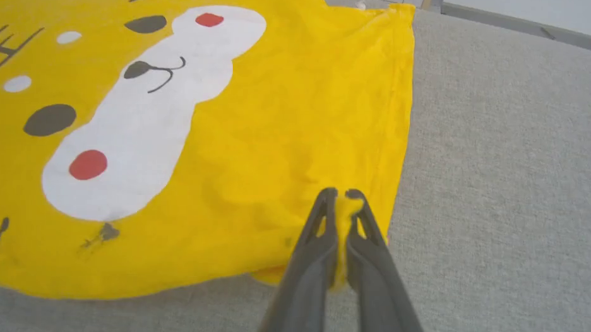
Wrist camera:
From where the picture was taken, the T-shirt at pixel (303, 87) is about 0.235 m away.
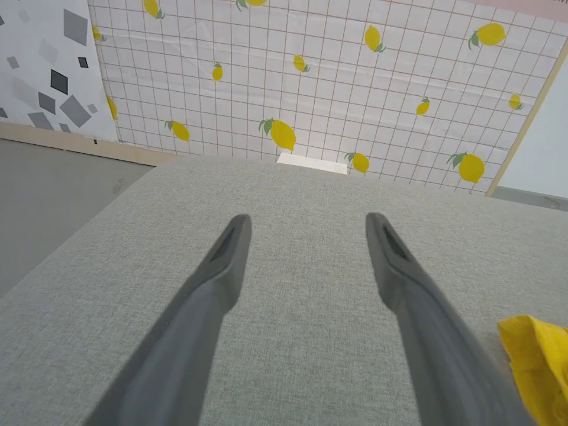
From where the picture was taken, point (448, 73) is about 0.721 m away.
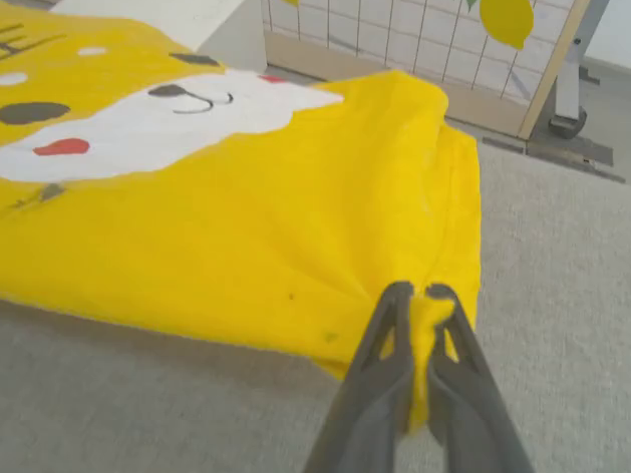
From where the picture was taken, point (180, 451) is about 0.181 m away.
